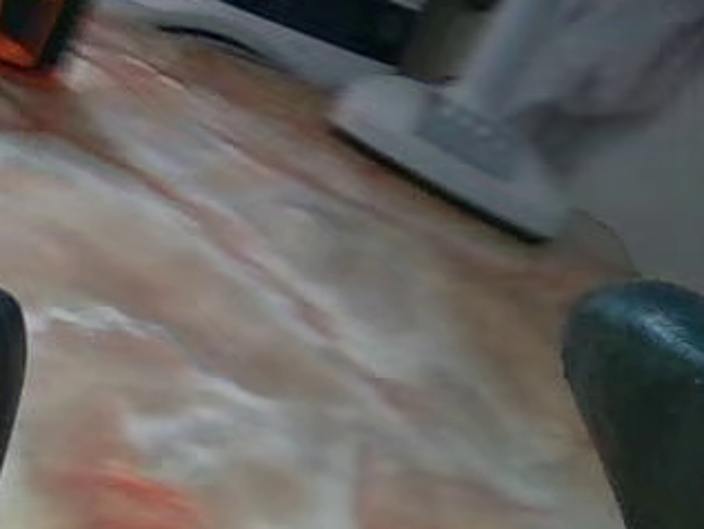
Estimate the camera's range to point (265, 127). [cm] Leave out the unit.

71.5

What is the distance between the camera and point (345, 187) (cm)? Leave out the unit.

67.4

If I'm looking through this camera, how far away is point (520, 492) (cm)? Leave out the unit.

40.3

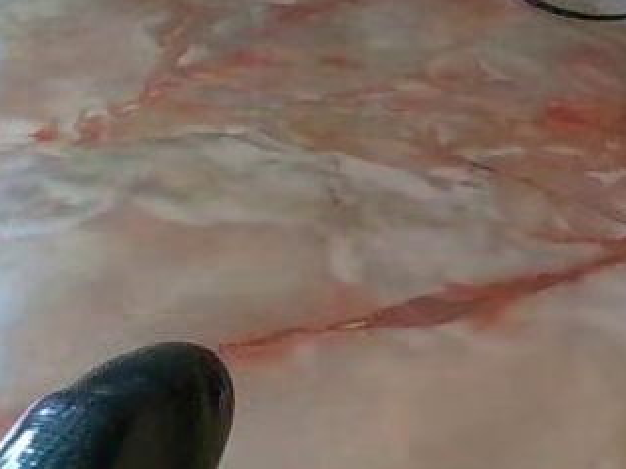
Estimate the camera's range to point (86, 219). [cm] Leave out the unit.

30.6

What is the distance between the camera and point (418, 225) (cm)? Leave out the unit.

32.3

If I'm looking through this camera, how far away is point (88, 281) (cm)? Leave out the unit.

27.6

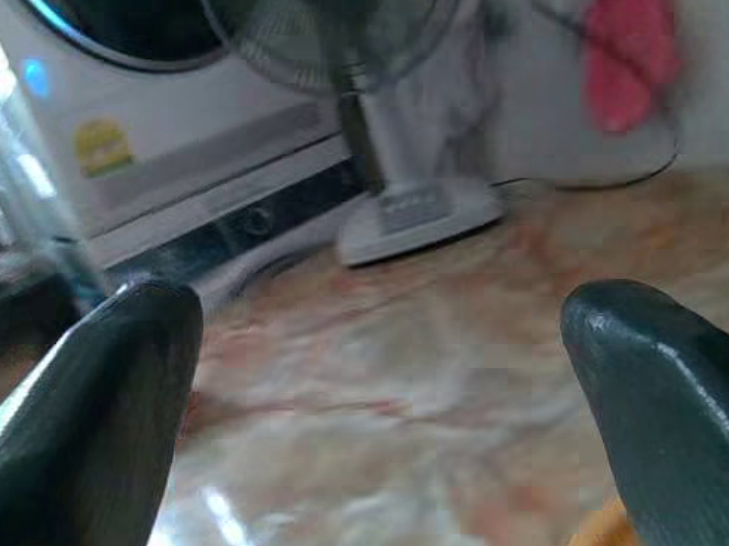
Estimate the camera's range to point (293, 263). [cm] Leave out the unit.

107.4

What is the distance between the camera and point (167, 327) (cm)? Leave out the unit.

8.5

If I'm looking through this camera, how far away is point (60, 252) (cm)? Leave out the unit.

103.7

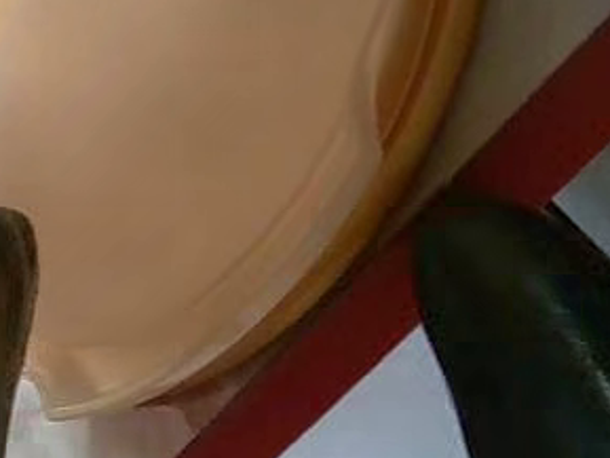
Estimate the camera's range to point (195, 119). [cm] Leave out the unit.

10.4

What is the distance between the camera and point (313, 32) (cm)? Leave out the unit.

10.8

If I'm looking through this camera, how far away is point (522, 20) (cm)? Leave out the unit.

10.6

